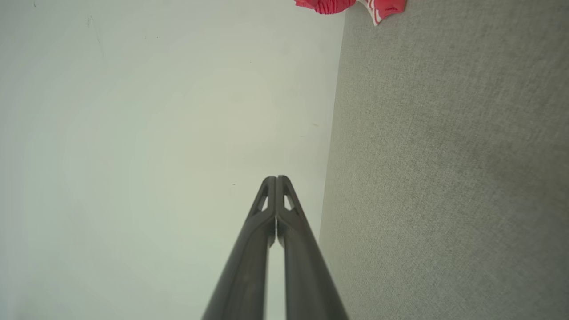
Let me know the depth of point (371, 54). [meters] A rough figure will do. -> ~0.25 meters
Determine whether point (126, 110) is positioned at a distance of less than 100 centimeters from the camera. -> Yes
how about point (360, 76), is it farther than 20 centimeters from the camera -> Yes
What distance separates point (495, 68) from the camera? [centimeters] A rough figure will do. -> ~12 centimeters
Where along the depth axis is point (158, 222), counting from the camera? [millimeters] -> ~637 millimeters
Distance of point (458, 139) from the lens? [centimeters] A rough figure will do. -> ~14 centimeters
